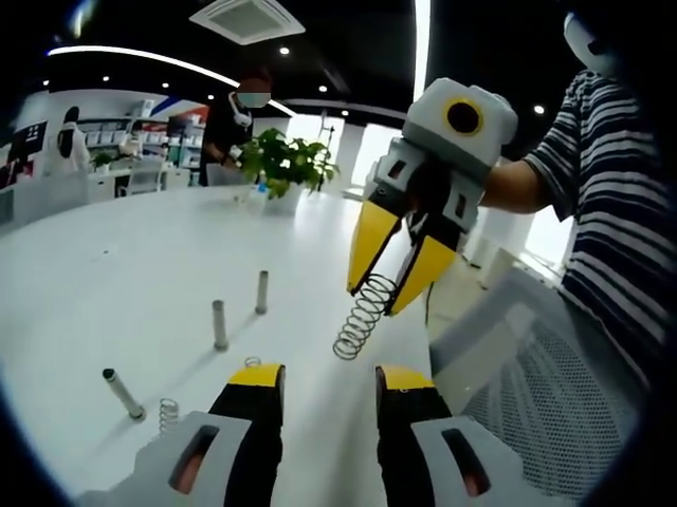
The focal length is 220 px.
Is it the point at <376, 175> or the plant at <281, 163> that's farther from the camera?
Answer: plant at <281, 163>
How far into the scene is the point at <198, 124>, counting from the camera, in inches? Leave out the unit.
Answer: 139.8
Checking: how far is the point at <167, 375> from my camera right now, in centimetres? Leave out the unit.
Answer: 14.3
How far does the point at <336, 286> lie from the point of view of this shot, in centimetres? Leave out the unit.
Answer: 39.1
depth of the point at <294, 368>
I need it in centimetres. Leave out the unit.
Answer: 20.7
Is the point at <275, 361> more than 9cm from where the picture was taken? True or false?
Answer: True
